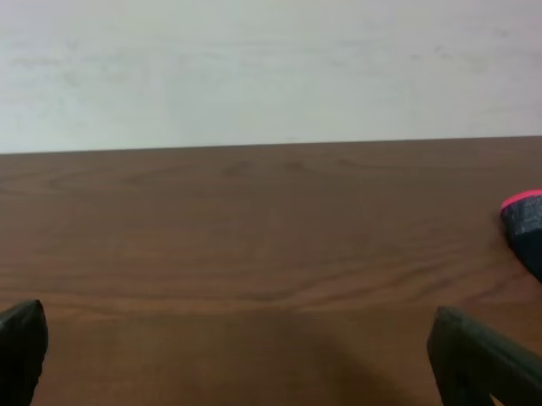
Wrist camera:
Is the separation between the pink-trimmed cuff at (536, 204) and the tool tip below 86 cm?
yes

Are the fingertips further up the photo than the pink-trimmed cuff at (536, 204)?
no

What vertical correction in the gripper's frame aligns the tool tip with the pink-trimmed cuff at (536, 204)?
down by 9.2 cm

